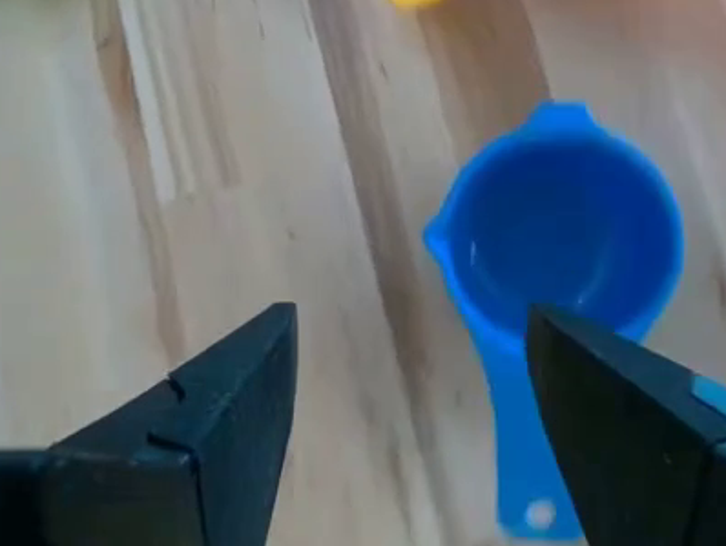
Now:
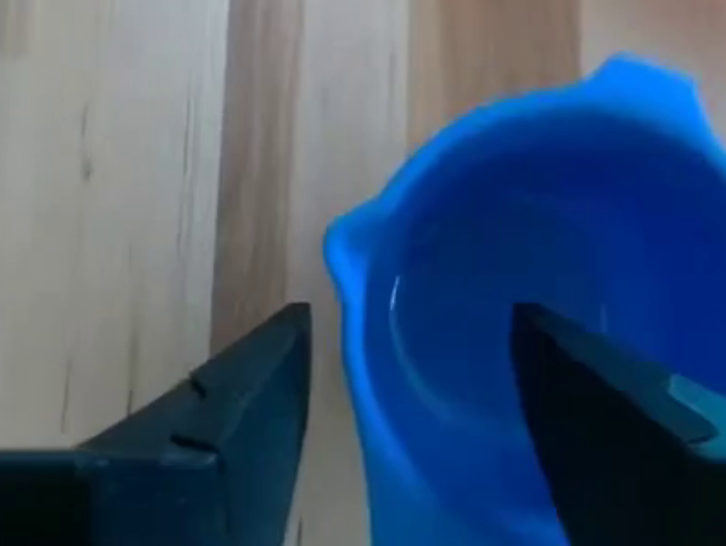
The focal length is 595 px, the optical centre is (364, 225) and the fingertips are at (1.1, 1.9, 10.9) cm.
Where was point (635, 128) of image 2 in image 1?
[566, 140]
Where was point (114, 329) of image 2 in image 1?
[331, 316]
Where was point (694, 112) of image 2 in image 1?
[595, 125]
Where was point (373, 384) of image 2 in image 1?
[477, 309]
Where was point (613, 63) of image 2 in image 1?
[544, 110]
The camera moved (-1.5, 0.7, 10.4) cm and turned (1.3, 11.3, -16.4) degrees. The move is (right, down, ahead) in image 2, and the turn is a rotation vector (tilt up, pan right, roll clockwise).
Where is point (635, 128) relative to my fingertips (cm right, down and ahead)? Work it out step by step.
In image 1: (566, 140)
Lens distortion: small
Without the rotation = (566, 140) rotated by (-1.3, -11.3, 16.4) degrees = (456, 199)
Disparity in x = 456 - 635 = -179 px
Pixels from centre = 456 - 364 = 92 px
Depth = (focal length × move right - pixels from centre × move ahead) / disparity = (595 × (-1.5) - 92 × 10.4) / (-179) = (-892.5 - 956.8) / (-179) = -1849.3 / (-179) = 10.3 cm
Right of the camera = (x - centre x) × depth / focal length = (635 - 364) × 10.3 / 595 = 4.7 cm
Down from the camera = (y - centre y) × depth / focal length = (128 - 225) × 10.3 / 595 = -1.7 cm
From the fingertips = (right, down, depth) - fingertips = (4.7, -1.7, 10.3) - (1.1, 1.9, 10.9) = (3.6, -3.6, -0.6) cm
Would closing now pinch that exact spot? no
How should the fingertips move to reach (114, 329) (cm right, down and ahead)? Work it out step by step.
In image 1: (331, 316)
Lens distortion: small
Without the rotation = (331, 316) rotated by (-1.3, -11.3, 16.4) degrees = (184, 302)
Disparity in x = 184 - 114 = 70 px
Pixels from centre = 184 - 364 = -180 px
Depth = (focal length × move right - pixels from centre × move ahead) / disparity = (595 × (-1.5) - (-180) × 10.4) / 70 = (-892.5 - (-1872)) / 70 = 979.5 / 70 = 14.0 cm
Right of the camera = (x - centre x) × depth / focal length = (114 - 364) × 14.0 / 595 = -5.9 cm
Down from the camera = (y - centre y) × depth / focal length = (329 - 225) × 14.0 / 595 = 2.4 cm
From the fingertips = (right, down, depth) - fingertips = (-5.9, 2.4, 14.0) - (1.1, 1.9, 10.9) = (-7.0, 0.5, 3.1) cm
Would closing now pinch that exact spot? no
